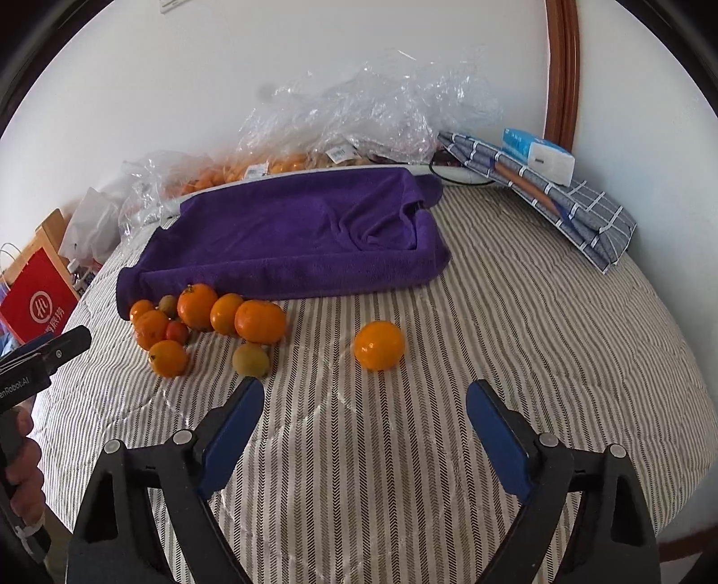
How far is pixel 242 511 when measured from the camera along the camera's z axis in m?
0.12

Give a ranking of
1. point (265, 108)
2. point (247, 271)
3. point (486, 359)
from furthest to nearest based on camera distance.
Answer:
1. point (265, 108)
2. point (247, 271)
3. point (486, 359)

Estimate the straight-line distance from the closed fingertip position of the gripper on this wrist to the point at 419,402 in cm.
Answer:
6.0

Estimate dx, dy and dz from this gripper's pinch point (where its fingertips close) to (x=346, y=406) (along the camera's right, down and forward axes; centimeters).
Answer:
(-1.3, 2.9, 4.3)

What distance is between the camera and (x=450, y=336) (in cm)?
20.6

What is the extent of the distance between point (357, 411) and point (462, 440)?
0.07 metres

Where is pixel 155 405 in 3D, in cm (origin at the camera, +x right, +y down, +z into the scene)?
(-17.3, 8.3, 17.0)

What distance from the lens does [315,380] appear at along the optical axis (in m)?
0.19

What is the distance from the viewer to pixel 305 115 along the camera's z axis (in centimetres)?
41.9

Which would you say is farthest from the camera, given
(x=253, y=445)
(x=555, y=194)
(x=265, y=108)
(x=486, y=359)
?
(x=265, y=108)

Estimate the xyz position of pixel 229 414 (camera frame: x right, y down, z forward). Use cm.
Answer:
(-4.6, 3.7, 8.1)

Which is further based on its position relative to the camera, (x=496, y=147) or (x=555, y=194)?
(x=496, y=147)

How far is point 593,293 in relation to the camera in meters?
0.22

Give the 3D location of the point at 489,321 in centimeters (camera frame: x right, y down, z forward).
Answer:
(10.2, 1.3, 21.0)

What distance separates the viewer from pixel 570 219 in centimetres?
25.3

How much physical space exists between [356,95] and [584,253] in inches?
17.12

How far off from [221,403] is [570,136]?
0.76 metres

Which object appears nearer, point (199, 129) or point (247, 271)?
point (247, 271)

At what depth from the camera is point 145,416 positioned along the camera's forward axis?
16.4cm

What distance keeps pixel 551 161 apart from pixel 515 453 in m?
0.44

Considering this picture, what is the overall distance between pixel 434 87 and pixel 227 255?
1.132ft

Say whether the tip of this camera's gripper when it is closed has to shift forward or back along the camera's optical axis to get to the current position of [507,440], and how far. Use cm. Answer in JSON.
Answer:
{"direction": "back", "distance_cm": 5.7}

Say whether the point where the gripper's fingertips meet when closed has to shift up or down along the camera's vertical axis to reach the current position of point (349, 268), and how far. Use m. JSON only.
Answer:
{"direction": "up", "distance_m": 0.067}

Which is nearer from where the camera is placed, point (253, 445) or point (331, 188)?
point (253, 445)

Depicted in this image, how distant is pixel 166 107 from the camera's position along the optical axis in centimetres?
36.6

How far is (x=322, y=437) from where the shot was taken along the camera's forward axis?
158 mm

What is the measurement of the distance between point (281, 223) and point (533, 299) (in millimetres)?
296
